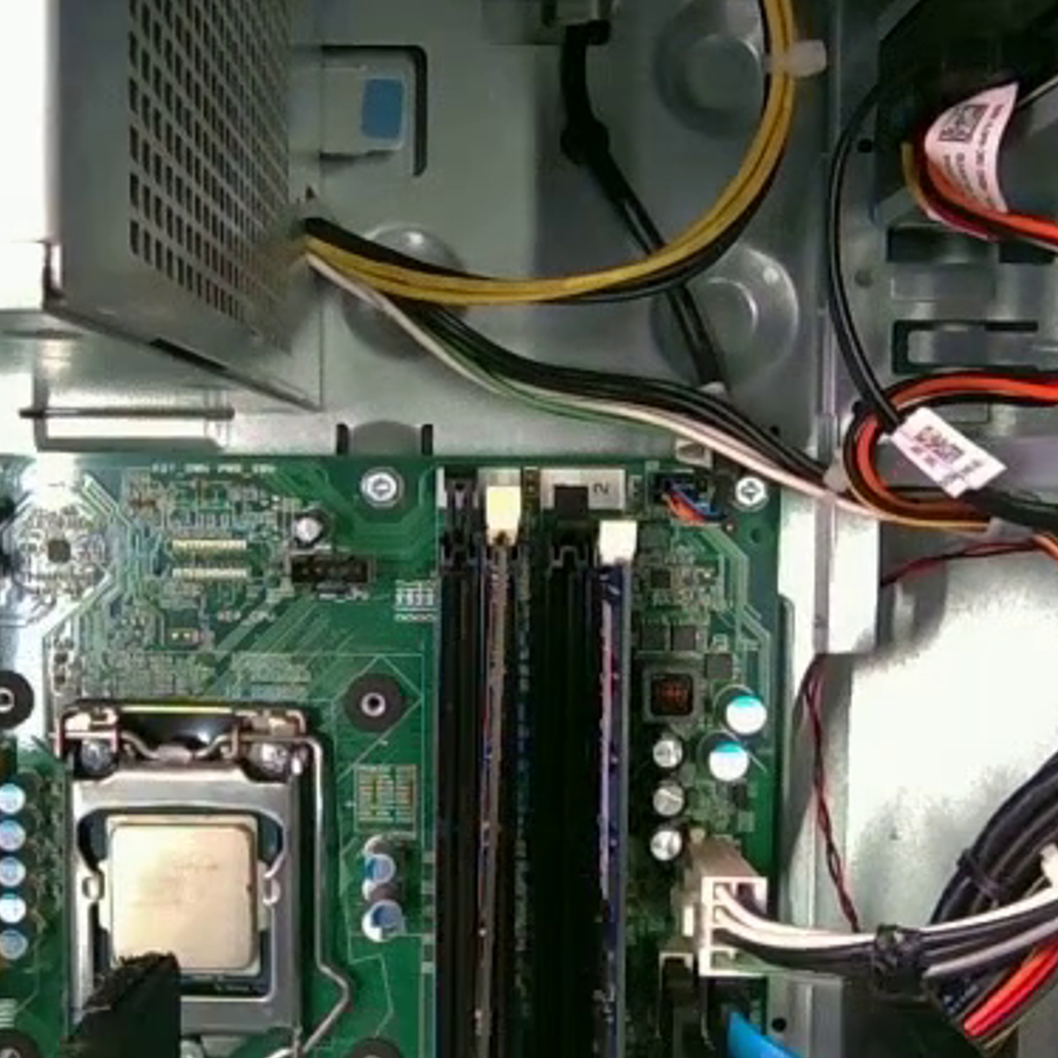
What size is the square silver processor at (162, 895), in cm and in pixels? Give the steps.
Real size ≈ 3.0 cm
Edges: (106, 895), (258, 895)
Size in pixels = 258 − 106 = 152 px
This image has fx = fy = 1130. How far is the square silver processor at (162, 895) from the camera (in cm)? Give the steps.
Distance = focal length × real size ÷ size in pixels = 1130 × 3.0 ÷ 152 = 22.3 cm
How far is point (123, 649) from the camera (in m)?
0.23
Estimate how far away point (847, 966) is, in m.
0.18
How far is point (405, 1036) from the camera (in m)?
0.23
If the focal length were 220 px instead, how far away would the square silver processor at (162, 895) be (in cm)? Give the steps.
Distance = focal length × real size ÷ size in pixels = 220 × 3.0 ÷ 152 = 4.3 cm
